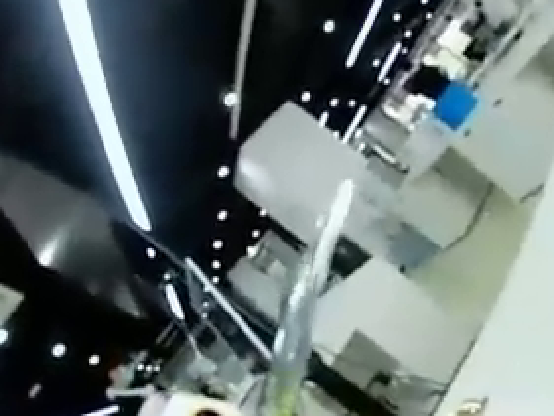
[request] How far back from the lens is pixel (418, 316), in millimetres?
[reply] 1987 mm.
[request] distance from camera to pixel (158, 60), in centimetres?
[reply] 289.2 cm.
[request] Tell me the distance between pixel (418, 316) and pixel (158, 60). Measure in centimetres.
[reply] 250.3 cm.
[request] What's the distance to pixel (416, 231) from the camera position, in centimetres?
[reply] 392.4 cm.
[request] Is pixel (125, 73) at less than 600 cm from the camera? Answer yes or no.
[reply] Yes.
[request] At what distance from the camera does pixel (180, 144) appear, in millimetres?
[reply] 3894 mm.
